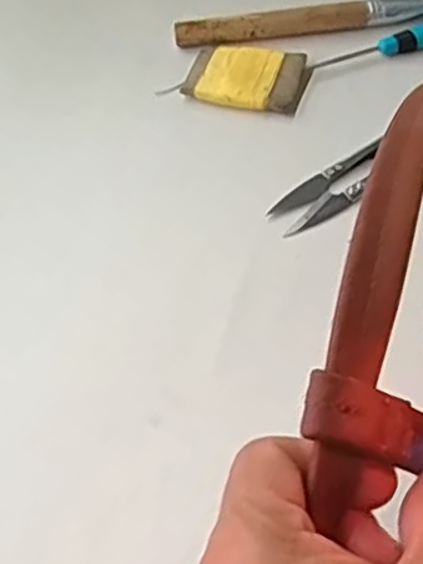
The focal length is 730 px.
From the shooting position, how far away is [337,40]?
0.410m

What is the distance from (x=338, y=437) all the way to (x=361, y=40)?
0.293 metres

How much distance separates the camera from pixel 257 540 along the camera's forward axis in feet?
0.547

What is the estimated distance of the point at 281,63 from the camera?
389 millimetres

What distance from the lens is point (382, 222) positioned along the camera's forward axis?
0.684 ft

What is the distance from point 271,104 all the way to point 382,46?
0.077 metres

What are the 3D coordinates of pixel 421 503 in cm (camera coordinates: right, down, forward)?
(5.4, 5.6, 19.3)

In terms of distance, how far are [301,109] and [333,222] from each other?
0.087 metres

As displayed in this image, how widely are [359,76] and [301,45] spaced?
0.042m

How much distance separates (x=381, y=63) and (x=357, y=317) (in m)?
0.240

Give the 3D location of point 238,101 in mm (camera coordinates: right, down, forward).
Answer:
(14, -95, 378)

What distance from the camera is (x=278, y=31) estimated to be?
1.344 feet

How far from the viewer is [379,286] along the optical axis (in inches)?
7.98

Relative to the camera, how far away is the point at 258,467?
0.186 m

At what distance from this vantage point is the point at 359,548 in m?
0.193

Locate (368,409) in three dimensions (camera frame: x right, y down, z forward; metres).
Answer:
(0.041, 0.033, 0.193)

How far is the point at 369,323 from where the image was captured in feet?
0.654
